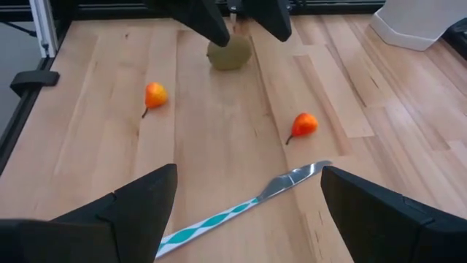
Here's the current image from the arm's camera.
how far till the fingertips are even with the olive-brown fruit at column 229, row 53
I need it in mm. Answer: Approx. 287 millimetres
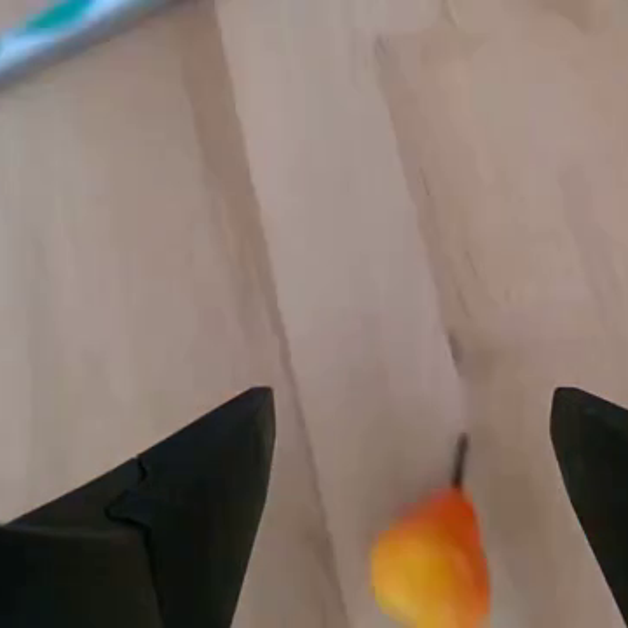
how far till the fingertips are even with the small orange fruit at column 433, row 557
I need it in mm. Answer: Approx. 8 millimetres
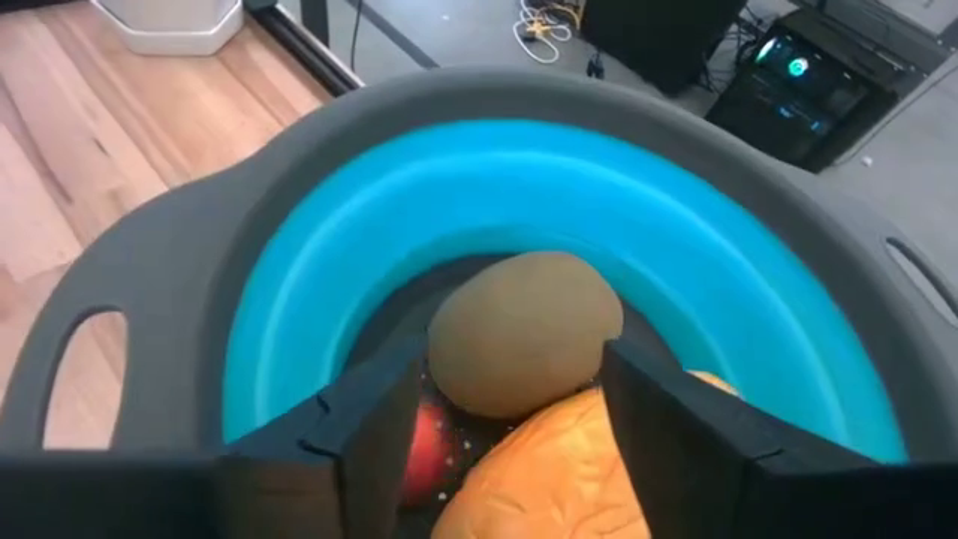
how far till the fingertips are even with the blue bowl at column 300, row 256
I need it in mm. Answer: Approx. 34 millimetres
